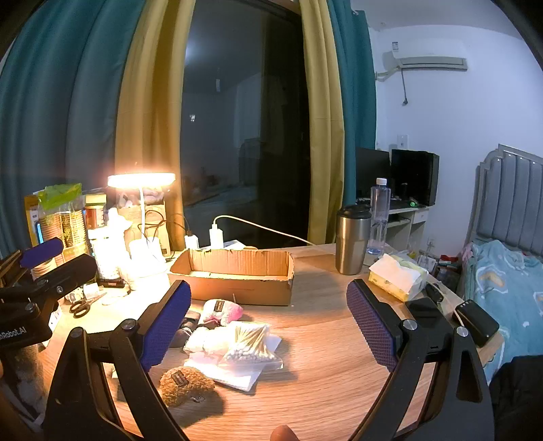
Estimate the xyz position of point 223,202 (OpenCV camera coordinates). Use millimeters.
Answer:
(-220, -96, 1010)

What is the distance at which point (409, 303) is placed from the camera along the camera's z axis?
337mm

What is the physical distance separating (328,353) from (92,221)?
1.928ft

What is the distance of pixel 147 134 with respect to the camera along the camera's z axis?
600 millimetres

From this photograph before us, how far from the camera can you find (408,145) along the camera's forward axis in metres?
1.59

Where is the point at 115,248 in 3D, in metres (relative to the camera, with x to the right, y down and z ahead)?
(-0.394, 0.068, 0.430)

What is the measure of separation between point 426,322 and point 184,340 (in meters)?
0.43

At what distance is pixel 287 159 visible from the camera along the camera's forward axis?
1.16m

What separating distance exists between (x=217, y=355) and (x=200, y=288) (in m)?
0.16

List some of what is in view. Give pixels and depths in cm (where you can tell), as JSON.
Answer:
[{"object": "worktop", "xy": [322, 373], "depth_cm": 23.5}, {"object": "cardboard box", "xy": [234, 276]}]

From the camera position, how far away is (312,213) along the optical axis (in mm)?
1070

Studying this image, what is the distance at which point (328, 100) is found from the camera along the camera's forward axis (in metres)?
0.91

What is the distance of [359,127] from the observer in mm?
1388

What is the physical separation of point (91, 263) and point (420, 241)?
207.2cm

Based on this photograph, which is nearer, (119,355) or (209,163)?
(119,355)

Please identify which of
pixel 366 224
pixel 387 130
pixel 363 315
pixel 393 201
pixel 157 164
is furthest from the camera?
pixel 387 130

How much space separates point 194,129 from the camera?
88.3 cm

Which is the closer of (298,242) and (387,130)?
(298,242)
